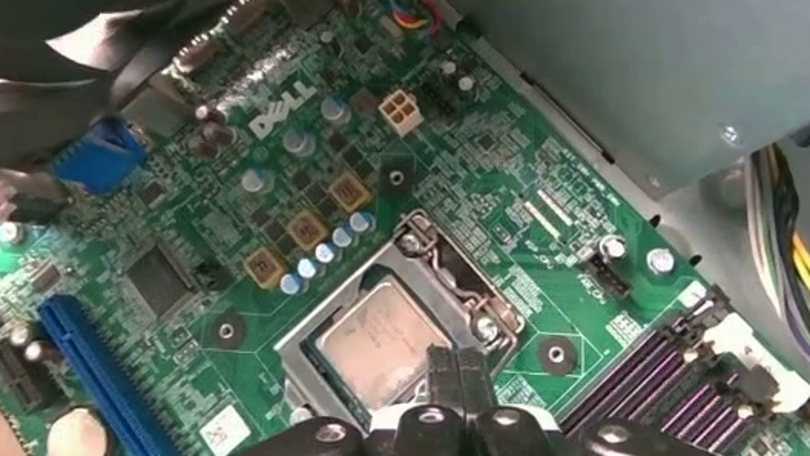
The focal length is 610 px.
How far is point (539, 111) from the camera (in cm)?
20.3
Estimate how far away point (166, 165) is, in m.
0.21
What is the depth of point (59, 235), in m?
0.21
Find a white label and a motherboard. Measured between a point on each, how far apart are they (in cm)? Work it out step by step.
White label: pixel (226, 432), depth ≈ 19.1 cm
Motherboard: pixel (365, 203), depth ≈ 19.9 cm
Gap in the image plane ≈ 8.4 cm
Depth gap = 19.9 − 19.1 = 0.8 cm
Total distance = √(gap in the image plane² + depth gap²) = √(8.4² + 0.8²) = 8.4 cm
